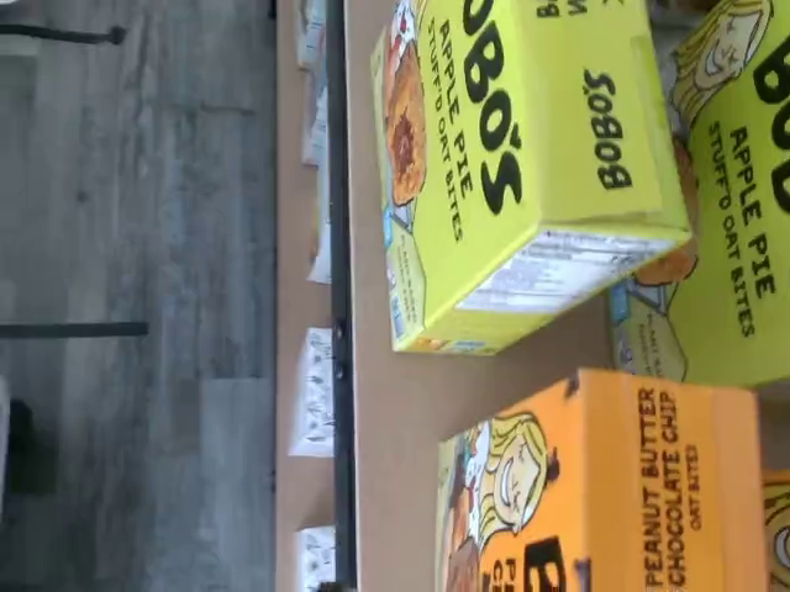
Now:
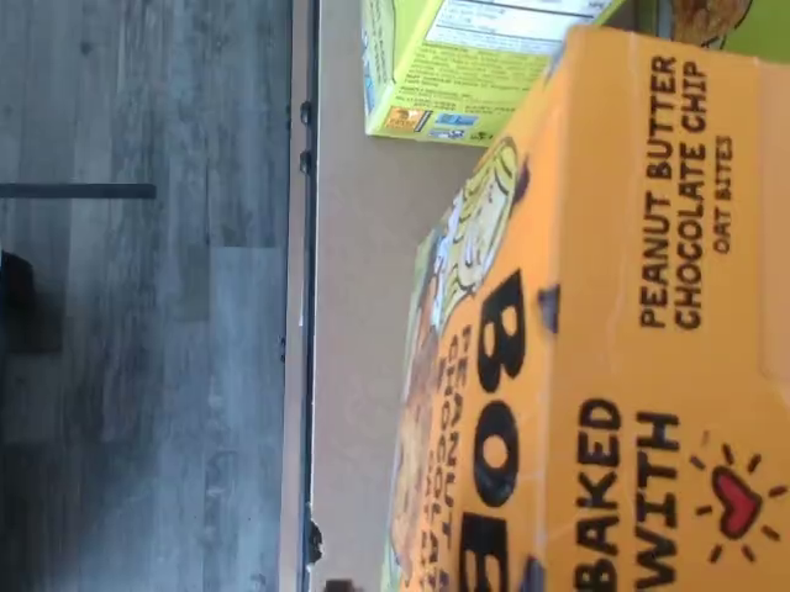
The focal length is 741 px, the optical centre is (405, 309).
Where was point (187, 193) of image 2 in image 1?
[178, 329]
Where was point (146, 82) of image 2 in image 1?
[139, 227]
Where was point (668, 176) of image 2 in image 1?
[656, 475]
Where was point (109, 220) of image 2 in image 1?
[103, 357]
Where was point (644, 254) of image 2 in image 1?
[645, 533]
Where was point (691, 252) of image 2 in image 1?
[676, 529]
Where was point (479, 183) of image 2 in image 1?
[507, 431]
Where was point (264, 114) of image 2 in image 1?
[251, 252]
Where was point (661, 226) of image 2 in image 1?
[654, 512]
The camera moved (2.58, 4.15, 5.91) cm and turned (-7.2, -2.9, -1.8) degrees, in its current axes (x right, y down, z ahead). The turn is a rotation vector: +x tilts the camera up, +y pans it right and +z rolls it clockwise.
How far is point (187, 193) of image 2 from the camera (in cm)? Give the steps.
In image 1: (178, 329)
Lens distortion: small
Corrected for the turn = (178, 329) rotated by (7.2, 2.9, 1.8) degrees = (218, 229)
Shift in y = 229 - 193 = 36 px
Pixels from centre = 229 - 309 = -80 px
Depth = (focal length × move down - pixels from centre × move ahead) / shift = (741 × 4.15 - (-80) × 5.91) / 36 = (3075.15 - (-472.8)) / 36 = 3547.95 / 36 = 98.6 cm
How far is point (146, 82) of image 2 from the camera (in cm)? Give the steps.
In image 1: (139, 227)
Lens distortion: small
Corrected for the turn = (139, 227) rotated by (7.2, 2.9, 1.8) degrees = (179, 125)
Shift in y = 125 - 82 = 43 px
Pixels from centre = 125 - 309 = -184 px
Depth = (focal length × move down - pixels from centre × move ahead) / shift = (741 × 4.15 - (-184) × 5.91) / 43 = (3075.15 - (-1087.44)) / 43 = 4162.59 / 43 = 96.8 cm
